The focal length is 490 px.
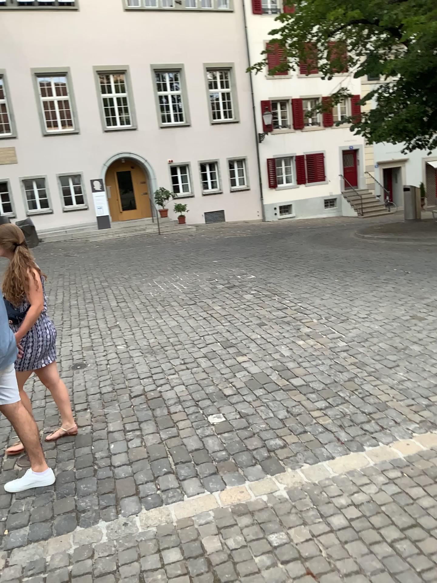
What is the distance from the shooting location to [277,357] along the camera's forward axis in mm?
4879

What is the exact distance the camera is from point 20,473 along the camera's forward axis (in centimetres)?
334

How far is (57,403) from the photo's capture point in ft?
12.1

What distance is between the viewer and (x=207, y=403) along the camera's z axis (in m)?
4.09

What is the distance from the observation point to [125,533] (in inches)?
104

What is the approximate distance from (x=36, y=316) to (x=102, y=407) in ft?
3.58

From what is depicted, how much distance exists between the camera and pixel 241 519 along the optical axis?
2.66m

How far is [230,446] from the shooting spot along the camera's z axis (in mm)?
3412

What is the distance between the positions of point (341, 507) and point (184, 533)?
0.87 metres

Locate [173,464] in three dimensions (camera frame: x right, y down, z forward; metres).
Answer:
(-0.31, 1.17, 3.25)

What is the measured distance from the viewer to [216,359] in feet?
16.3

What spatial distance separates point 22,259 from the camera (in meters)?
3.33

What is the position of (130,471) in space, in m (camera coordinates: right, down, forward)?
(-0.59, 1.20, 3.21)

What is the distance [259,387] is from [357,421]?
3.22 feet

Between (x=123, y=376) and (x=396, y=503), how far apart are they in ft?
9.46

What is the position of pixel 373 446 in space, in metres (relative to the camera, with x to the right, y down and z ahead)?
(1.03, 1.04, 3.24)

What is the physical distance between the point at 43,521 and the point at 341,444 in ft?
6.34
